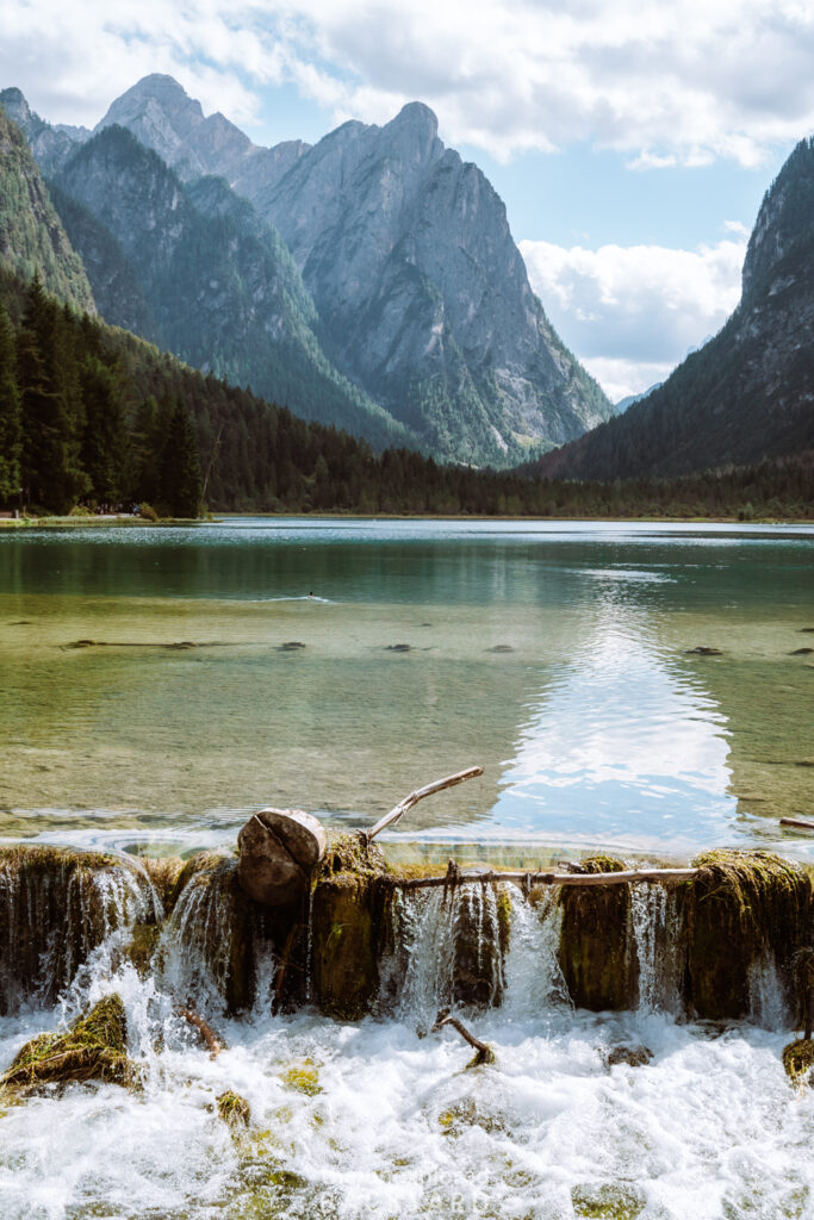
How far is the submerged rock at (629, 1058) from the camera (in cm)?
738.1
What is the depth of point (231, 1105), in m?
6.586
